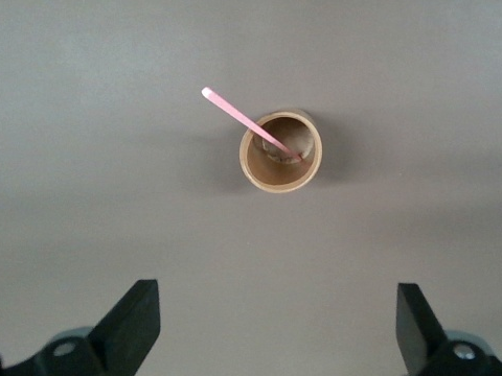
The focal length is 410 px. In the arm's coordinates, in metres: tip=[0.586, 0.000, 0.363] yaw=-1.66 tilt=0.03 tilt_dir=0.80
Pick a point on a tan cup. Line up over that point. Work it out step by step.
Tan cup: at (276, 172)
Going straight down, the gripper lands at: (299, 179)
Gap right in the image ~ -0.028 m
Gap up in the image ~ -0.003 m
Image right, in the arm's axes = (cos(yaw), sin(yaw)) = (cos(-1.66), sin(-1.66)) = (-0.089, -0.996)
Image up, in the arm's axes = (-sin(yaw), cos(yaw)) = (0.996, -0.089)
Move = gap right * image right + gap up * image up = -0.028 * (-0.089, -0.996) + (-0.003) * (0.996, -0.089) = (0.000, 0.028) m
New position = tip + move = (0.586, 0.000) + (0.000, 0.028) = (0.586, 0.028) m
Length of the move = sqrt(0.000**2 + 0.028**2) = 0.028 m
Lined up already (within 0.02 m)? 0.028 >= 0.02, so no
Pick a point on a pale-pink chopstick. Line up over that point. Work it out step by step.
Pale-pink chopstick: at (276, 142)
Going straight down, the gripper lands at: (299, 179)
Gap right in the image ~ -0.025 m
Gap up in the image ~ 0.034 m
Image right, in the arm's axes = (cos(yaw), sin(yaw)) = (cos(-1.66), sin(-1.66)) = (-0.089, -0.996)
Image up, in the arm's axes = (-sin(yaw), cos(yaw)) = (0.996, -0.089)
Move = gap right * image right + gap up * image up = -0.025 * (-0.089, -0.996) + 0.034 * (0.996, -0.089) = (0.036, 0.022) m
New position = tip + move = (0.586, 0.000) + (0.036, 0.022) = (0.622, 0.022) m
Length of the move = sqrt(0.036**2 + 0.022**2) = 0.042 m
Lined up already (within 0.02 m)? 0.042 >= 0.02, so no
